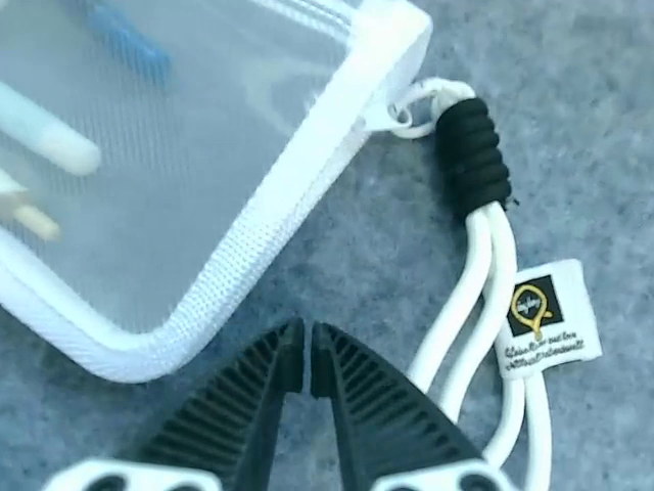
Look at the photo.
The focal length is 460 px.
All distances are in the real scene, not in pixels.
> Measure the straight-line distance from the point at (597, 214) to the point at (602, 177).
Straight line: 1.2 centimeters.
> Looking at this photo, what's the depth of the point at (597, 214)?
Approximately 14.0 centimeters.
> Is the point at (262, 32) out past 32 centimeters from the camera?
Nope.
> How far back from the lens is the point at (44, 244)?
Roughly 13.6 centimeters from the viewpoint.
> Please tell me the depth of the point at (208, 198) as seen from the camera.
13.9 centimeters, roughly.
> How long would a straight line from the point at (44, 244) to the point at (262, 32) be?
The distance is about 9.3 centimeters.
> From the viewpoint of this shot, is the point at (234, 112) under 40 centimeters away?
Yep.
